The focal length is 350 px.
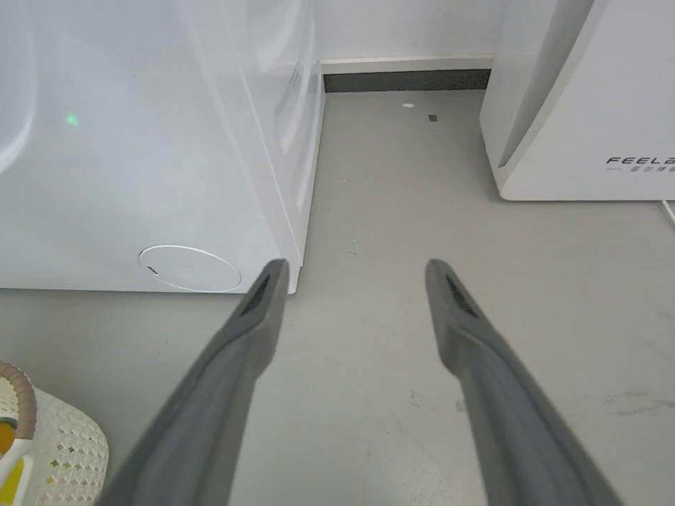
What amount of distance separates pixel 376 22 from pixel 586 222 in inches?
20.38

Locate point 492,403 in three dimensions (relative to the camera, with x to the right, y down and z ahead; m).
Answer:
(0.031, 0.030, 0.068)

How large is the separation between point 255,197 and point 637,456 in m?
0.47

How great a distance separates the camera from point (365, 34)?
0.67 m

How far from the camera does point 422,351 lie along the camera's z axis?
1.413 ft

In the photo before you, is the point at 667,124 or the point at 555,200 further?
the point at 555,200

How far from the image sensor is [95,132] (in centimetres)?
24.5

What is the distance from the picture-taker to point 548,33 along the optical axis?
0.36m

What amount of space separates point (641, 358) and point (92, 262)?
669 mm

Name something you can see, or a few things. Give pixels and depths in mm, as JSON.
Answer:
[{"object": "washing machine", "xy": [113, 175], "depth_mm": 282}, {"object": "white appliance lettered FEELBIRD", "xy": [639, 106], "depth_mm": 368}]

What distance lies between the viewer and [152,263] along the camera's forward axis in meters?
0.40

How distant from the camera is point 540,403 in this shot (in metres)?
0.07

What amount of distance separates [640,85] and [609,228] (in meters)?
0.23

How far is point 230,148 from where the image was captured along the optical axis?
0.830 ft

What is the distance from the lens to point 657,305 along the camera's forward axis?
0.43m

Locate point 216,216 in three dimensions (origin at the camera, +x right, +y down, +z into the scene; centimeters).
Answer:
(-11.1, -3.4, 32.1)

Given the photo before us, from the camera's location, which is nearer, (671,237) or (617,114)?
(617,114)

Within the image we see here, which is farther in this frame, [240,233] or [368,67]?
[368,67]
